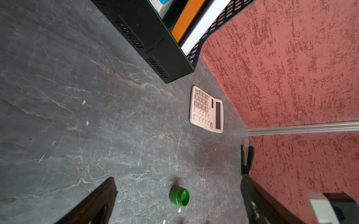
Input: Say the depth of the pink calculator at pixel x=206, y=109. In m, please. Number only.
Output: 0.421
Input: What's the camera's distance to point x=97, y=24? In m, please. Number only.
Output: 0.216
Input: Figure out the depth difference between point x=308, y=102 and the closer point x=184, y=21
In m, please. Number only.
Output: 0.373
Input: Point x=237, y=21 — depth? In m, please. Number only.
Output: 0.405
Input: What's the z-distance of point x=229, y=167 from the camera? In m, please. Number only.
Output: 0.543
Input: Depth ordering question: point x=63, y=108 in front of point x=159, y=205 relative to the camera?
Output: yep
